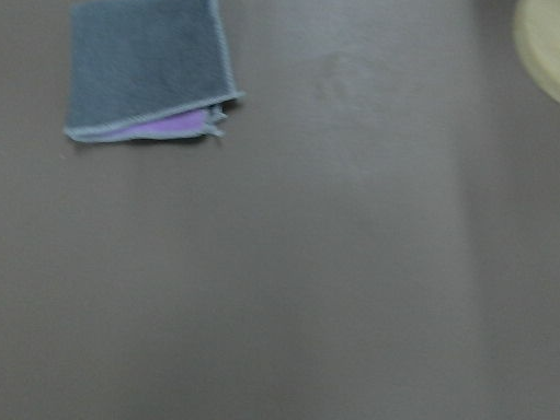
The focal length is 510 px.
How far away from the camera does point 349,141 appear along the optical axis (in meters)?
0.379

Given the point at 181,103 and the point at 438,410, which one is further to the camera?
the point at 181,103

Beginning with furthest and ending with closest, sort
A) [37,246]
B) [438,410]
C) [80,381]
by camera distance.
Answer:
[37,246] → [80,381] → [438,410]

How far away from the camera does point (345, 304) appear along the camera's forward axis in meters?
0.353

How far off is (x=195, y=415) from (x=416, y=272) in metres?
0.180

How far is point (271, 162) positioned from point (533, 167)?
0.190 m

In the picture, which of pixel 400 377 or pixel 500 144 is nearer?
pixel 400 377

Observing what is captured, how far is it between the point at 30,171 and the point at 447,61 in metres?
0.335

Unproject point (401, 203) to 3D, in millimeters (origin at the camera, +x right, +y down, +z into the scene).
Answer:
(88, -4, 365)

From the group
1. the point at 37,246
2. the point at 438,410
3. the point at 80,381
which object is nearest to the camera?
the point at 438,410

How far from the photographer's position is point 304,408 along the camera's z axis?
1.120 feet

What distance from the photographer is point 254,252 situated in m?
0.368

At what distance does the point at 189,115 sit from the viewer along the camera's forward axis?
383mm

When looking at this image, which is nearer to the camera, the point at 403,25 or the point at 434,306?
the point at 434,306

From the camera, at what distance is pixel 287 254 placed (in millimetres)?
365

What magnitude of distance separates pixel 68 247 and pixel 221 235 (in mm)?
116

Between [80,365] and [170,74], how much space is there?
0.734ft

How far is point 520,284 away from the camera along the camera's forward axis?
1.131 ft

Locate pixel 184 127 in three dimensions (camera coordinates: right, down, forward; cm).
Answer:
(-7.2, -6.2, 38.2)

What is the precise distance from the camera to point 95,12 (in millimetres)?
421

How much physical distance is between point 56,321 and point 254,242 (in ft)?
0.506

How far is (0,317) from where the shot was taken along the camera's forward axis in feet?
1.231

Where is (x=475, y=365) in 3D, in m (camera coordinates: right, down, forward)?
(0.130, 0.104, 0.336)
